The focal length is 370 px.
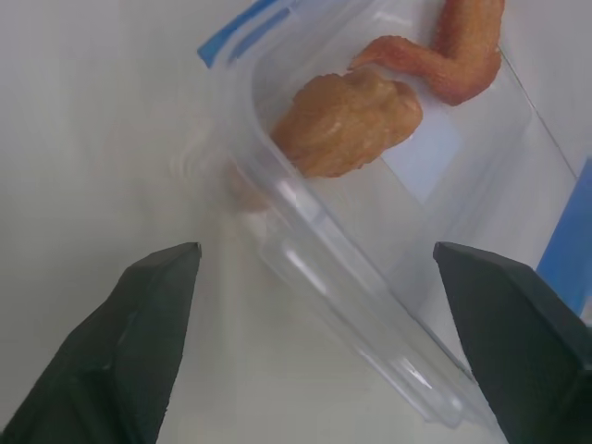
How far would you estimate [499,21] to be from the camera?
0.182 meters

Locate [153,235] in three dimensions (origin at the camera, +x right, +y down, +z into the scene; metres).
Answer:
(-0.042, 0.003, 0.106)

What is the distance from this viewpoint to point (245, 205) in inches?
4.57

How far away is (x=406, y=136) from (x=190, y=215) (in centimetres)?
8.2

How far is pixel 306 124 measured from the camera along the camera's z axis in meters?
0.110

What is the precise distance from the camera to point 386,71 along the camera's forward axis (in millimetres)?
158

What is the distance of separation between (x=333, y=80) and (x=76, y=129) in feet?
0.251

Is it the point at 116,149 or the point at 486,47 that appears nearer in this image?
the point at 116,149

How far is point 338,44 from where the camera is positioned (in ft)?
0.479

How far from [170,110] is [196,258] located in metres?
0.051

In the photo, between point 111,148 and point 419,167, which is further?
point 419,167

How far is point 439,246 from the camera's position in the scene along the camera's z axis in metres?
0.096

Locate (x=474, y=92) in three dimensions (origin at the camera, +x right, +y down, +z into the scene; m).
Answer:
(0.089, -0.066, 0.181)

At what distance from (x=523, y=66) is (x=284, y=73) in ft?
0.605

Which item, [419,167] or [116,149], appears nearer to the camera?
[116,149]

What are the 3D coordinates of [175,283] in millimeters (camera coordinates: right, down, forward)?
(-26, 13, 78)

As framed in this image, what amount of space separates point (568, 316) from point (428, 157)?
0.119m

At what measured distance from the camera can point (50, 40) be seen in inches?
3.92

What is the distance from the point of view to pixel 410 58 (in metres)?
0.154

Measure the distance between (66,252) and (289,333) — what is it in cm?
6.8

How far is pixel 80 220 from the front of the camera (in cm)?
9.8
